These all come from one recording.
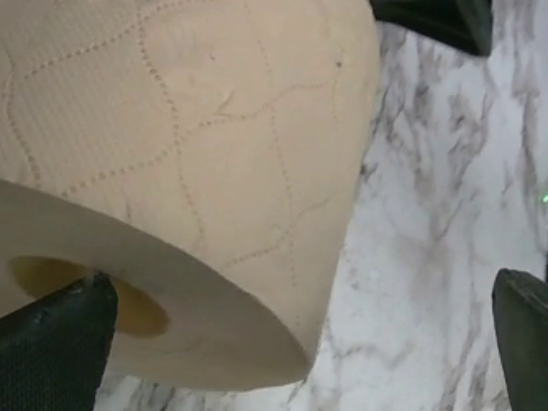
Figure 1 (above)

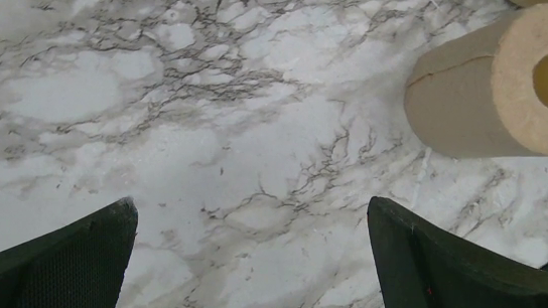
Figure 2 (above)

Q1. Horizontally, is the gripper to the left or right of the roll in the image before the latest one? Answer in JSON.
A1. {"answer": "right"}

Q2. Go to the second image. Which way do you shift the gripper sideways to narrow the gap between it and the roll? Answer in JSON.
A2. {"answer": "right"}

